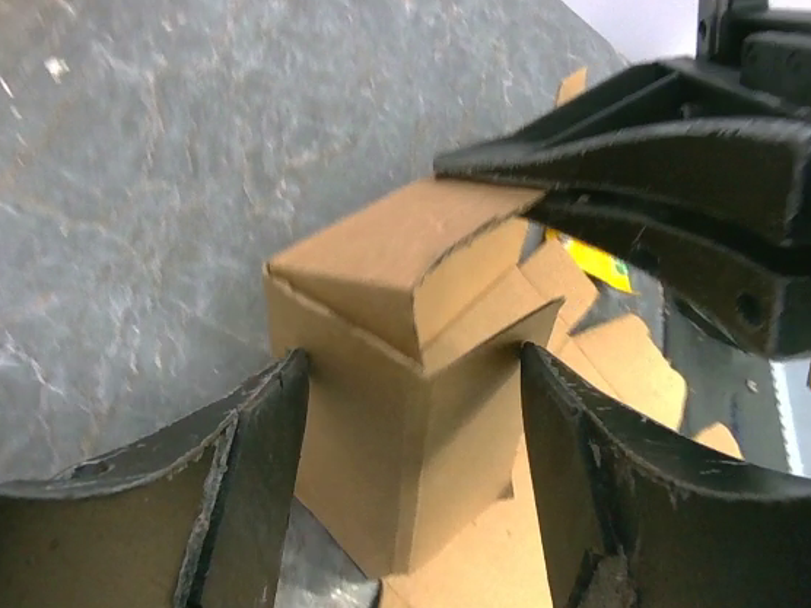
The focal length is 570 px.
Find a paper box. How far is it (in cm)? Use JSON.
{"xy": [410, 305], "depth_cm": 12.2}
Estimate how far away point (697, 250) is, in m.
0.133
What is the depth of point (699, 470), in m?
0.076
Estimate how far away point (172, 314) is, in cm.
20.7
